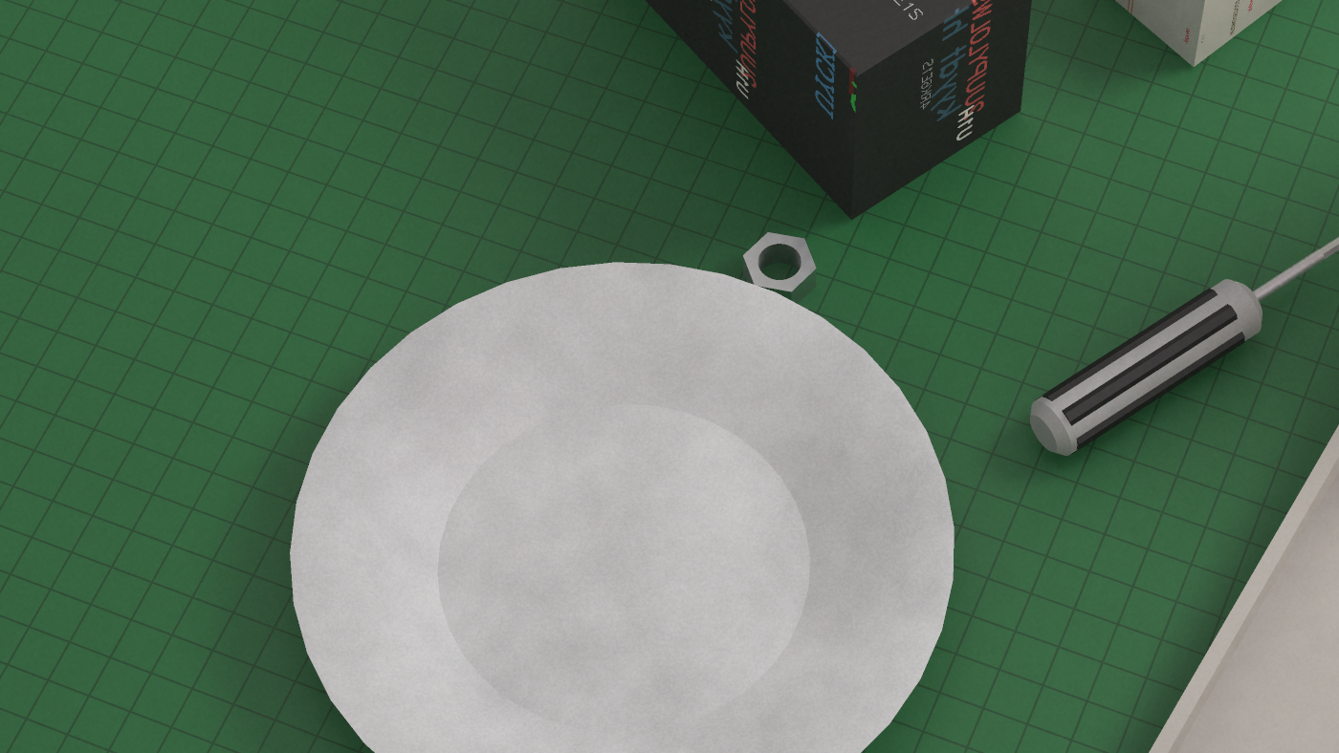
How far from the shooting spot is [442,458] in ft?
3.427

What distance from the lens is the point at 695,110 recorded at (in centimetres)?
111.6

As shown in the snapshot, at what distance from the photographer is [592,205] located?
1098 millimetres

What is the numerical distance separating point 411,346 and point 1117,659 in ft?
0.728

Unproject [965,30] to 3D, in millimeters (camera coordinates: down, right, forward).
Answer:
(-100, 86, 1051)

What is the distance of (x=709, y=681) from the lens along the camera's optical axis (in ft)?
3.313

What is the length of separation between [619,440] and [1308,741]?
0.702ft

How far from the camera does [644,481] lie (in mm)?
1044

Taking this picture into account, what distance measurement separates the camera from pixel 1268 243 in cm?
108.6

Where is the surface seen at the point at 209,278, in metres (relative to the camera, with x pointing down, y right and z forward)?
(-0.029, -0.138, 1.088)

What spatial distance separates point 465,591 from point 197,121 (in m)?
0.189

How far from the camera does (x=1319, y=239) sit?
108.6cm

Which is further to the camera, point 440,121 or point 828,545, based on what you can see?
point 440,121

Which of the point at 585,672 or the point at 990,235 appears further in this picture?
the point at 990,235

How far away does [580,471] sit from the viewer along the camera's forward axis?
41.17 inches

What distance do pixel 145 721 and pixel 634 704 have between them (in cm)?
13.7

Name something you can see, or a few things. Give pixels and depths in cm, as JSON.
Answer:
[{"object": "screwdriver", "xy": [1156, 360], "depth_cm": 104.3}]
